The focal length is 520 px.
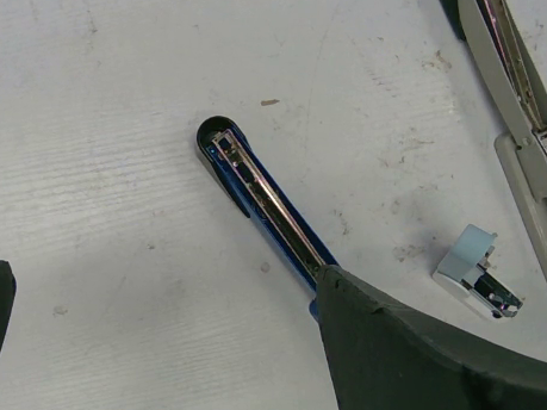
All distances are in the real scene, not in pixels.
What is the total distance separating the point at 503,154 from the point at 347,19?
14.4cm

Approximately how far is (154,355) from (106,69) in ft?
0.62

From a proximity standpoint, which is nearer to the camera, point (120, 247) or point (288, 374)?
point (120, 247)

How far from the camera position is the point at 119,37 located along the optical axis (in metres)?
0.33

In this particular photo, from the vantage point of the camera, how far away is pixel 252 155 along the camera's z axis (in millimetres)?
321

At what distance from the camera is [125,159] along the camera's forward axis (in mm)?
325

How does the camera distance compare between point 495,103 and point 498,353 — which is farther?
point 495,103

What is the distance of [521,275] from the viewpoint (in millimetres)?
400

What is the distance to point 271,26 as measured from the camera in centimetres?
35.3

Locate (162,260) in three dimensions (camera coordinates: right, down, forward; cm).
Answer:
(-7.3, 3.6, 33.0)

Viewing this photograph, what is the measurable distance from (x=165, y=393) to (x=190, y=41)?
233 millimetres

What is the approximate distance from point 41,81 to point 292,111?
167mm

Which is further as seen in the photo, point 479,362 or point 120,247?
point 120,247

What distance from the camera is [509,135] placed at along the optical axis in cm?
38.9

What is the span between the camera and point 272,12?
35.4 centimetres

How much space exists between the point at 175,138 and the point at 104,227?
0.243 feet

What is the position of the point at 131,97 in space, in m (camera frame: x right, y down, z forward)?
(-0.092, -0.070, 0.327)

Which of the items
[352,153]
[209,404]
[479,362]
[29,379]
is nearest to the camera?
[479,362]

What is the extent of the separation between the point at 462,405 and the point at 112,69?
0.30 metres

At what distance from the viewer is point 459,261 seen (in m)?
0.32

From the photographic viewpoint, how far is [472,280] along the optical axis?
36.8 cm

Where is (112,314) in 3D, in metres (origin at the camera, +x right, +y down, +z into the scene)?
(-0.104, 0.071, 0.320)

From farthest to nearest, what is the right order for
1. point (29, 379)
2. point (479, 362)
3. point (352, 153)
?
point (352, 153) > point (29, 379) > point (479, 362)
